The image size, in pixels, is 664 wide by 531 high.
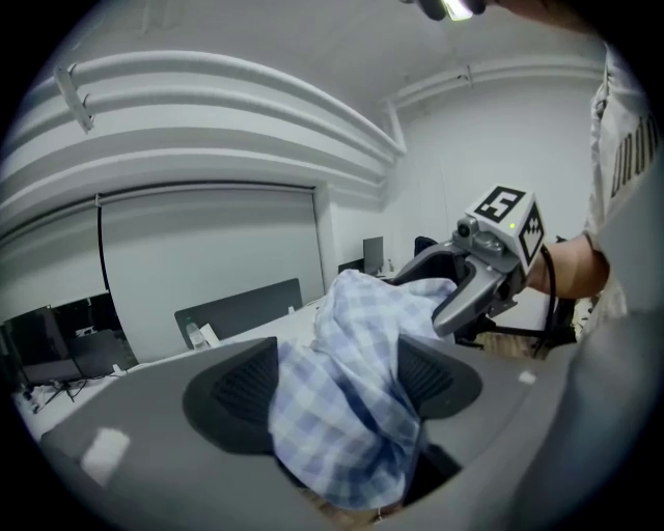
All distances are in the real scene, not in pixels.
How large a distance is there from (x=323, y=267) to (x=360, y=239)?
0.531 m

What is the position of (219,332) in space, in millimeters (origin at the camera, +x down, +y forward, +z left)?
(397, 744, 657)

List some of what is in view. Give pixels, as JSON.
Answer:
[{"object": "shirt", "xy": [353, 415]}]

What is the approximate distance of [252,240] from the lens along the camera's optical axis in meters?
1.119

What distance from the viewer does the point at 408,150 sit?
61.83 inches

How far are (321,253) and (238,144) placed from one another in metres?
1.144

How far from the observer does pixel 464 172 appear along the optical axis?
4.009 ft

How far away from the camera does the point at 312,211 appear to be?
4.859ft

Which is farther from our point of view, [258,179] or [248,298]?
[258,179]

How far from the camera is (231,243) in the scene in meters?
1.015

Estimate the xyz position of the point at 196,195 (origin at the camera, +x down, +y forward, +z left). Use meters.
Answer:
(-0.465, 0.812, 0.927)

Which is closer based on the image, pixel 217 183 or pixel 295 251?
pixel 217 183

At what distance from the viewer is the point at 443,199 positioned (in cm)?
145.0

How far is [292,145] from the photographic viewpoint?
971 millimetres

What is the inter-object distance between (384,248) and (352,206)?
812 millimetres

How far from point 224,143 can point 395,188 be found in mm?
1843

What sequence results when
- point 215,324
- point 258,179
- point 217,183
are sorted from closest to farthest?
1. point 215,324
2. point 217,183
3. point 258,179

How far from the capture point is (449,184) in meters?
1.363
